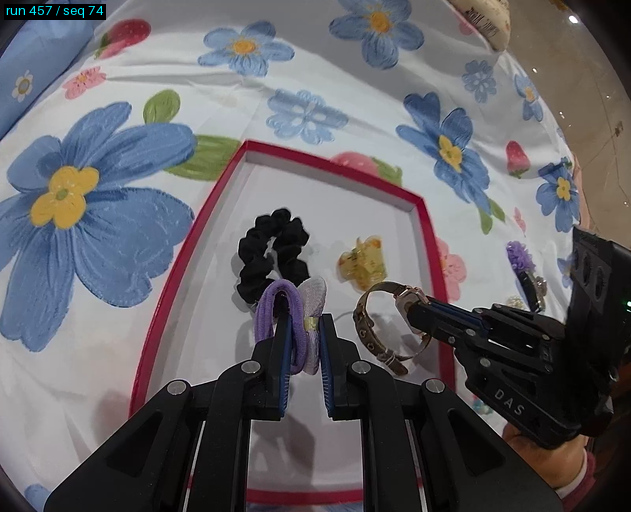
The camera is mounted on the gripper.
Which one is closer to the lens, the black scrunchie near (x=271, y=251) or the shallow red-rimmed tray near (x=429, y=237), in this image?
The black scrunchie
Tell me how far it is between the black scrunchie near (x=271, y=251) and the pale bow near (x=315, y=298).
7.2 centimetres
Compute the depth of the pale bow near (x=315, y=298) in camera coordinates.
12.1 centimetres
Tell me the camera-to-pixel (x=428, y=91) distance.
34.0 centimetres
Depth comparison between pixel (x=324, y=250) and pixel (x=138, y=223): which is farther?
Pixel (x=324, y=250)
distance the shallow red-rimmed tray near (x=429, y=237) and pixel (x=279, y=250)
16.0 centimetres
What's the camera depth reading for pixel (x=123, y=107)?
19.2 centimetres
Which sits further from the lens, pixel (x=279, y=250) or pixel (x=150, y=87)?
Pixel (x=150, y=87)
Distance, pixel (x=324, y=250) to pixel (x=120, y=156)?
22.1 centimetres
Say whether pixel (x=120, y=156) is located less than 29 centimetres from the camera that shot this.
Yes
